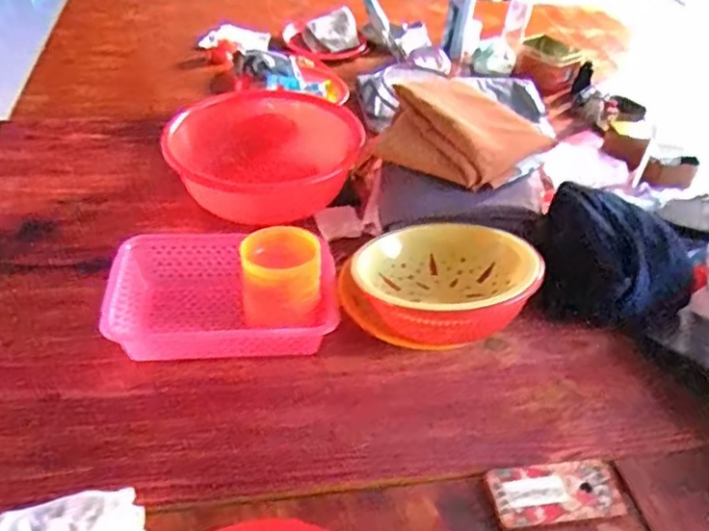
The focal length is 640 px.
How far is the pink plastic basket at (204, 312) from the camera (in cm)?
92.1
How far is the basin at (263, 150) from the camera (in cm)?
120.0
